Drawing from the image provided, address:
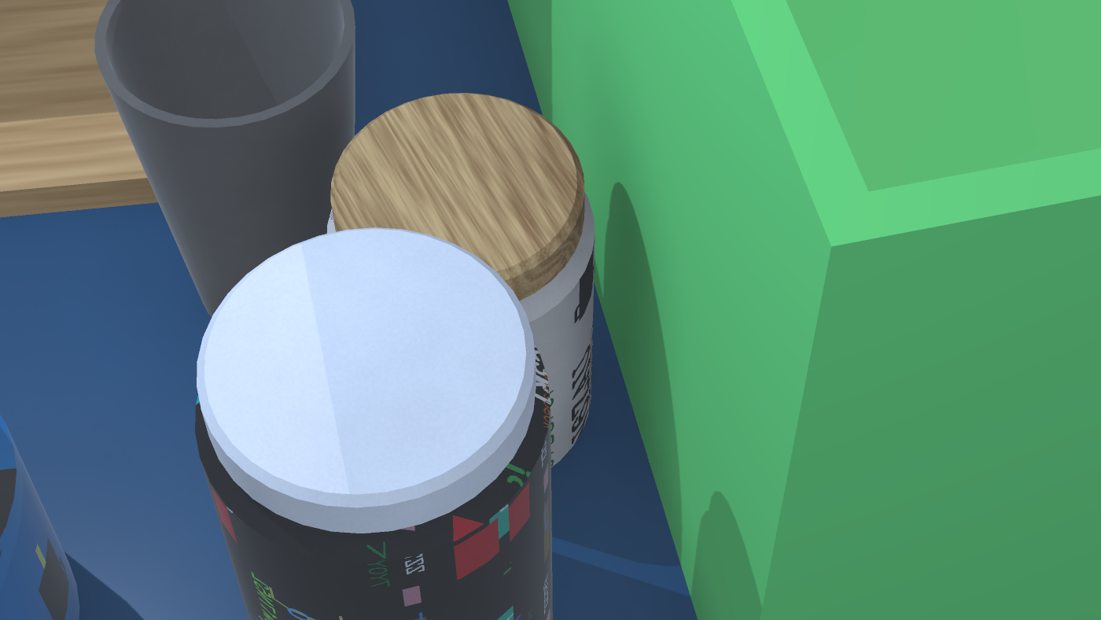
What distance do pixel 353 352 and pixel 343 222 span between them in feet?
0.253

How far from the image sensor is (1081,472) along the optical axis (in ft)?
1.369

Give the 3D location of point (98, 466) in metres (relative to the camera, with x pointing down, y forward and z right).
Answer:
(0.047, 0.554, -0.136)

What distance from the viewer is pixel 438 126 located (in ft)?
1.618

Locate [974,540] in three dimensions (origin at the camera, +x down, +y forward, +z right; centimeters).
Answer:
(5.4, 43.3, 10.0)

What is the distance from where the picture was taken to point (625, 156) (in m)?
0.499

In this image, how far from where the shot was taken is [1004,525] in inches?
16.95

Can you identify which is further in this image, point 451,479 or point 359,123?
point 359,123

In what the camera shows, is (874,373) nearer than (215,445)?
Yes

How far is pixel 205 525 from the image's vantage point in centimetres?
54.2

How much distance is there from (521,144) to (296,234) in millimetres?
83

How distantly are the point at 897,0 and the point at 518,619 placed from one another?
31.0cm

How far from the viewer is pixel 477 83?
64.5 centimetres

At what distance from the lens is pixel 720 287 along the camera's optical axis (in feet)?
1.363

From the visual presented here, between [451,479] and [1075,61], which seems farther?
[1075,61]

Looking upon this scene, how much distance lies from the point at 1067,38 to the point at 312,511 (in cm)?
37.7

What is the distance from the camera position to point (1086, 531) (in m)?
0.443
